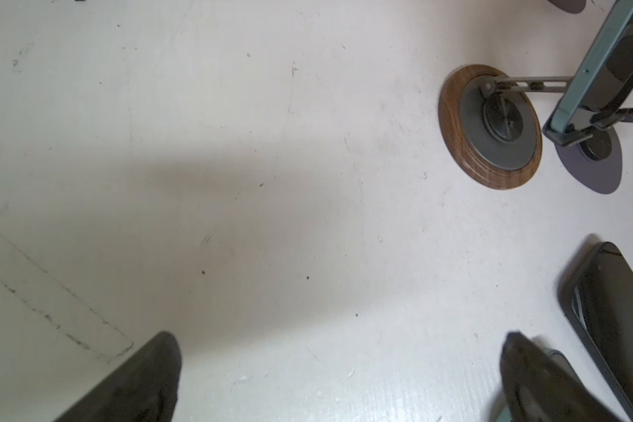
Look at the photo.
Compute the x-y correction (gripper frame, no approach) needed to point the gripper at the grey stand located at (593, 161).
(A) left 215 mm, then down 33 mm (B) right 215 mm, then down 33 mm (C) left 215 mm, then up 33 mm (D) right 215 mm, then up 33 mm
(B) right 215 mm, then down 33 mm
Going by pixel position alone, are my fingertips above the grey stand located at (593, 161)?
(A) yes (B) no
(B) no
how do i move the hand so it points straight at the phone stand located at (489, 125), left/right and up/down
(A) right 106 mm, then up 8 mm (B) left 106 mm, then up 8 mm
(A) right 106 mm, then up 8 mm
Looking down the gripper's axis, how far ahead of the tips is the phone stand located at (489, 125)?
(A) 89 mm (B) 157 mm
(B) 157 mm
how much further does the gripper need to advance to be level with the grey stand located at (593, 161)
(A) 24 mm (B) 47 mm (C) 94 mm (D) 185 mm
(D) 185 mm
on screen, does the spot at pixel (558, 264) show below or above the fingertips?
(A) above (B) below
(A) above
